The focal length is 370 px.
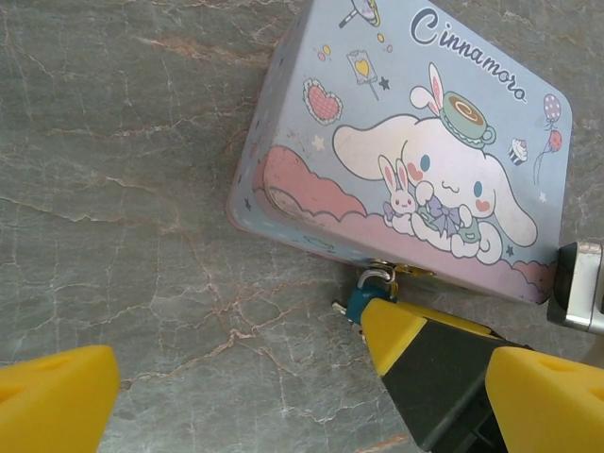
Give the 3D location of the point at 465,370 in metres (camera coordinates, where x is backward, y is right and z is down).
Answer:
(-0.155, 0.071, 0.060)

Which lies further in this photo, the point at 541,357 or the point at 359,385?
the point at 359,385

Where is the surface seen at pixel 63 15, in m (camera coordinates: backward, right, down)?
(-0.184, -0.117, -0.106)

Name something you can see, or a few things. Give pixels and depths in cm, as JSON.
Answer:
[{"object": "tiny teal padlock", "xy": [360, 302], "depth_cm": 21.1}, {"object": "pastel tin", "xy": [406, 142], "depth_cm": 16.8}]

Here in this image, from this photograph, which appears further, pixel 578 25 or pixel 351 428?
pixel 578 25

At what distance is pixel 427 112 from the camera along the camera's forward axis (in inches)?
6.89

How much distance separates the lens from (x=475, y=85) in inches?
7.43

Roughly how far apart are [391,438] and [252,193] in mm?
188

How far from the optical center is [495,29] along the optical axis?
32.1 centimetres

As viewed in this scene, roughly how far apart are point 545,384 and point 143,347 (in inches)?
6.67

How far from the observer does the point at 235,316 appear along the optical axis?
203 millimetres

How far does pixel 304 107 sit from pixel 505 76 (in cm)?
12.4

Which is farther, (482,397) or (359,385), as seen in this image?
(359,385)

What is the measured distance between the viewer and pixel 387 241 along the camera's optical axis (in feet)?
0.53

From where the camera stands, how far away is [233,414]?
197 mm

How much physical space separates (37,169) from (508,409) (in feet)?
0.67

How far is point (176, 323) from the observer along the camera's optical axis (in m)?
0.19

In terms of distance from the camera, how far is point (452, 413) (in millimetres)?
154
